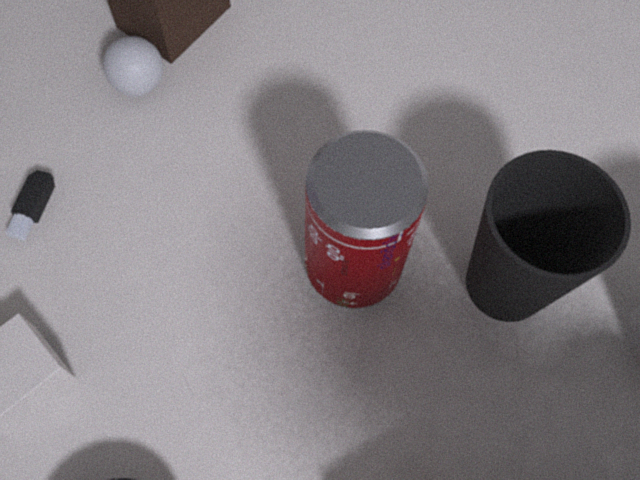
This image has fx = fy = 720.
* **closer: the can at x=361, y=216 or the ball at x=133, y=66:** the can
* **the cup at x=546, y=232 depth from viewpoint:** 46.6cm
* **depth order the plug at x=30, y=203 vs the spot at x=377, y=227 - farther:** the plug at x=30, y=203
* **distance the spot at x=623, y=11 to the can at x=361, y=216:** 35.7cm
* **distance camera to the spot at x=600, y=91:** 55.7cm
* **the spot at x=148, y=73 depth from viewpoint:** 51.8cm
